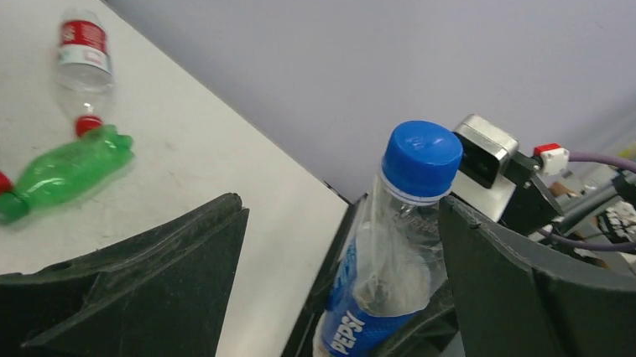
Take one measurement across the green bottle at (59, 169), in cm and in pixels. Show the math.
Actual size ≈ 6.0 cm
Endpoints: (50, 151), (74, 198)
Size in the image = √((74 − 50)² + (198 − 151)²) = 53 px
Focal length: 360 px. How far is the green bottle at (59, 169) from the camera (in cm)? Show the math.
Depth = focal length × actual size / size in the image = 360 × 6.0 / 53 = 40.8 cm
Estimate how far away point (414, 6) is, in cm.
62.1
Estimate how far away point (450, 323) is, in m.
0.236
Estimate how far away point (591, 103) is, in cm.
67.5
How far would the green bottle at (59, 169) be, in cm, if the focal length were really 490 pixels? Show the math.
Depth = focal length × actual size / size in the image = 490 × 6.0 / 53 = 55.5 cm
